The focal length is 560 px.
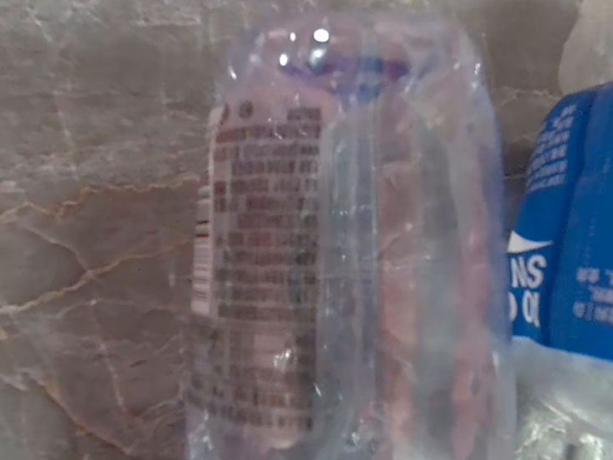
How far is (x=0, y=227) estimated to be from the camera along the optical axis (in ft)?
0.38

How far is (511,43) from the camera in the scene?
0.14 m

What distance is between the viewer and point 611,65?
0.10m

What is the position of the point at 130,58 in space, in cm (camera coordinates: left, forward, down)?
(3.8, 12.1, -3.5)

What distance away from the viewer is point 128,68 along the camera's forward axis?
0.12 meters

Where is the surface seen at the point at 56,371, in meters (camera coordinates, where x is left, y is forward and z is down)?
(0.052, 0.118, 0.027)

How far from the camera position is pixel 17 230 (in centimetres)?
11.7

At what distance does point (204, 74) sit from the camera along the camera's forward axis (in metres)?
0.12

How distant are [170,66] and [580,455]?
4.35 inches

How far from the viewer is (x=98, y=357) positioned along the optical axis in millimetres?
120

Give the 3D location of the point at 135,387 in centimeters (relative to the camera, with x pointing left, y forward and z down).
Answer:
(3.6, 12.1, 3.1)

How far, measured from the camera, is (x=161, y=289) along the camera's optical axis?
12.2cm

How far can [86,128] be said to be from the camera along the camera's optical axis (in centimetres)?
11.9
